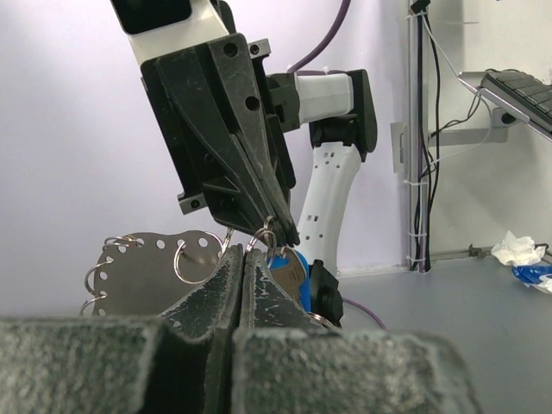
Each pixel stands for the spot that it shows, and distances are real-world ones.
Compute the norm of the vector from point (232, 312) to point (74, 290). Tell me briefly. roughly 33.7 inches
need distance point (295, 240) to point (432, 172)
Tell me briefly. 25.8 inches
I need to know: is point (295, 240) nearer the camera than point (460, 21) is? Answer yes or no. yes
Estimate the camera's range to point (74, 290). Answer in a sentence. It's about 31.5 inches away.
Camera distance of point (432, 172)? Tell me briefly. Approximately 29.5 inches.
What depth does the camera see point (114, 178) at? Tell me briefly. 29.3 inches, roughly.
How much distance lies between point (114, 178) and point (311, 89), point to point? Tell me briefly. Just about 19.2 inches.
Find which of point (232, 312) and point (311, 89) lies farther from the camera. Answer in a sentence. It would be point (311, 89).
